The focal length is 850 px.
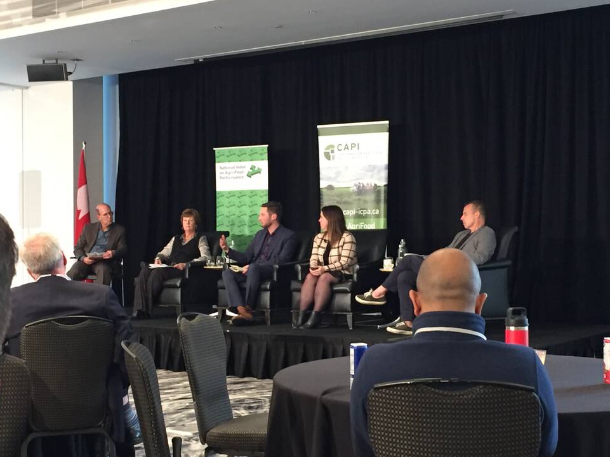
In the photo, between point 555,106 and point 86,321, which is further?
point 555,106

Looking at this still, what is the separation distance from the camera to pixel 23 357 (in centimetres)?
327

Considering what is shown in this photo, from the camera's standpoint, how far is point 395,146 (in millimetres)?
8446

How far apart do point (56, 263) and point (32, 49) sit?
5.66 metres

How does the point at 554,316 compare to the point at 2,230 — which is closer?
the point at 2,230

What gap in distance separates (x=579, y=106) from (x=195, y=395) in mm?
5341

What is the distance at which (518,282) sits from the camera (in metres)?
7.59

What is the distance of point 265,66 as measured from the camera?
9339 millimetres

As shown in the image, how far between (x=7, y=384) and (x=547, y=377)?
1705 mm

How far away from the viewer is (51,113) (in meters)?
10.2

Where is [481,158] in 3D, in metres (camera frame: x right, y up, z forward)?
(1.65, 0.66, 7.93)

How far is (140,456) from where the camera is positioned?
429cm

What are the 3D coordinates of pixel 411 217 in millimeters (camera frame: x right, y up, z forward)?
(1039, 106, 8338)

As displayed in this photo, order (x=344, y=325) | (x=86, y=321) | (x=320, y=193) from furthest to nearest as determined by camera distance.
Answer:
1. (x=320, y=193)
2. (x=344, y=325)
3. (x=86, y=321)

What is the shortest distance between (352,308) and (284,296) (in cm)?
80

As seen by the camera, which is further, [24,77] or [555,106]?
[24,77]

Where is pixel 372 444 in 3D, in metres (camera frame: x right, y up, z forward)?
(0.16, -0.51, 2.03)

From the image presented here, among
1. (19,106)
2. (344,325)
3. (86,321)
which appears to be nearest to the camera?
(86,321)

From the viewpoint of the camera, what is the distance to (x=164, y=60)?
363 inches

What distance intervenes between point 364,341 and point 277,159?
3588 millimetres

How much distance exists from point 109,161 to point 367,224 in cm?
389

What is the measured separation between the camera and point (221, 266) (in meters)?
8.01

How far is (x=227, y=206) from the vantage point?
9247 millimetres
